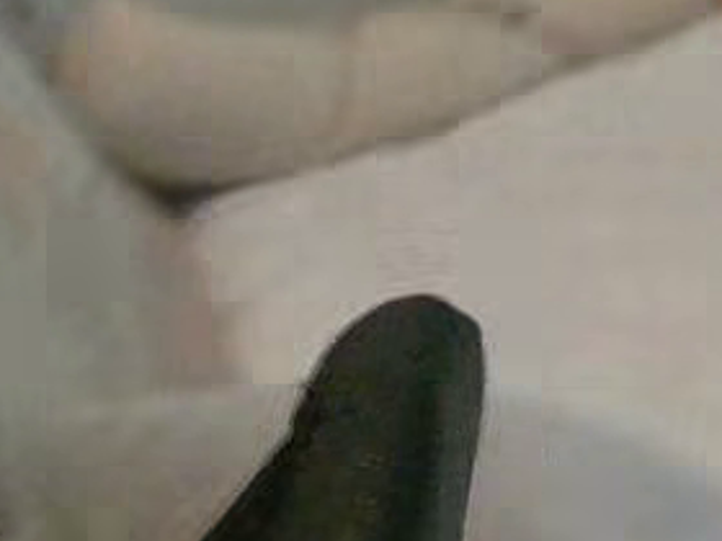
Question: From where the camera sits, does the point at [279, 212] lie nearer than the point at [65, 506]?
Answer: No

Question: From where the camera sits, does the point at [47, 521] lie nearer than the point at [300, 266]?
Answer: Yes

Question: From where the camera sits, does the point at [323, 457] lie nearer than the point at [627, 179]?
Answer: Yes

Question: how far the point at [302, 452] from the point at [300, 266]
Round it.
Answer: 76 cm

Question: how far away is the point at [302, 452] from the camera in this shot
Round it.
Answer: 8 cm

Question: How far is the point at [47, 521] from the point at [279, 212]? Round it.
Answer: 64 cm

